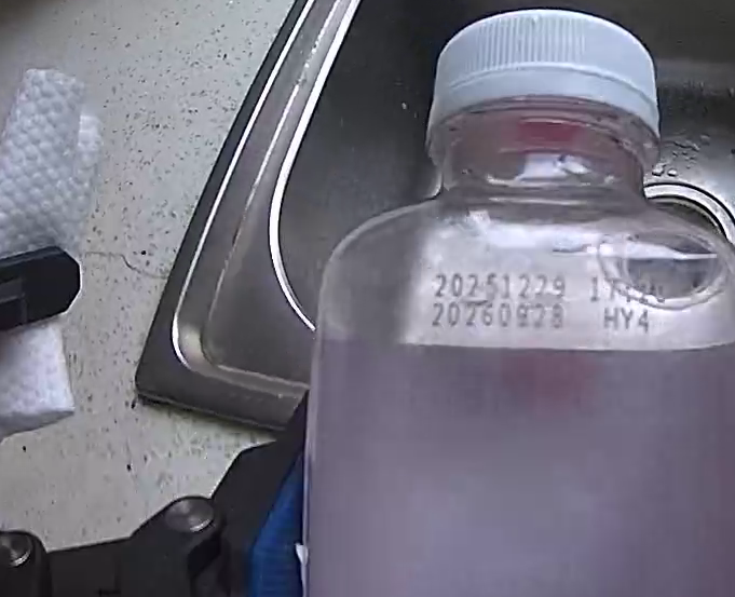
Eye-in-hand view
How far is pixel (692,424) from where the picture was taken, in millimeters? 69 mm
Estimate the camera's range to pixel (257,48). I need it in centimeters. 34.0 cm
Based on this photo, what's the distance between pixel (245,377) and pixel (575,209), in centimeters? 19.7 cm
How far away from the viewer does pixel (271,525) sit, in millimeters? 88 mm
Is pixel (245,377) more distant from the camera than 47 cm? no
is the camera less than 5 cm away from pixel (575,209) no
